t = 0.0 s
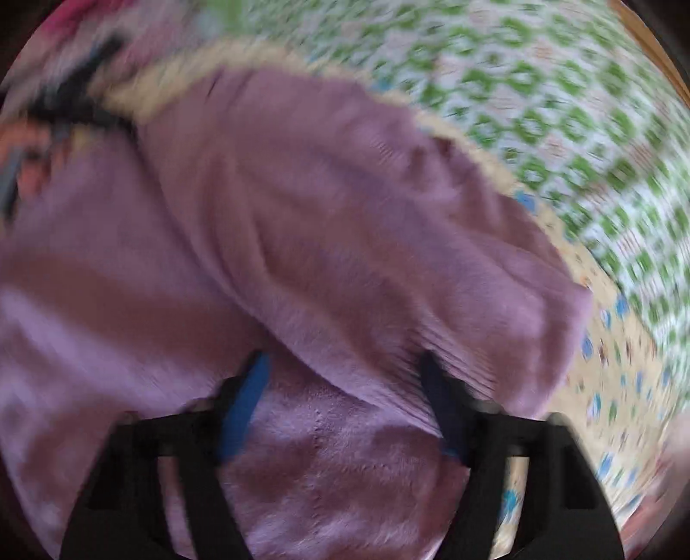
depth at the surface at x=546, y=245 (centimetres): 20.6
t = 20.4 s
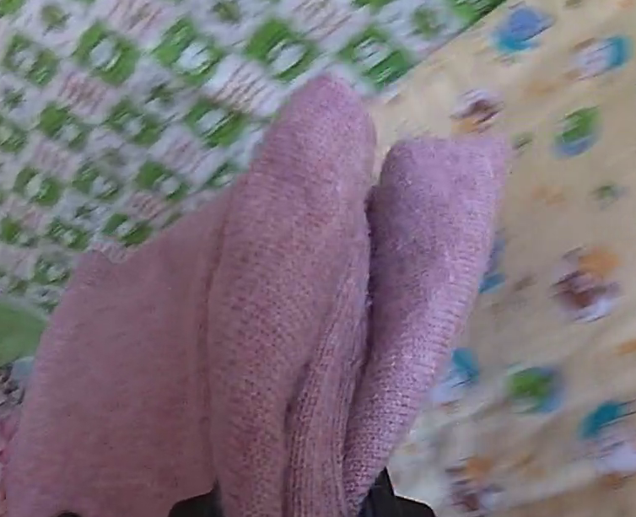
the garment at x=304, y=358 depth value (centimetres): 8.7
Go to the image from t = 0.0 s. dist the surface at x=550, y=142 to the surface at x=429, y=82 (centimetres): 16.6
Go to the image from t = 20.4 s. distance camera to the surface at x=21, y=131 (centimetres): 37.2
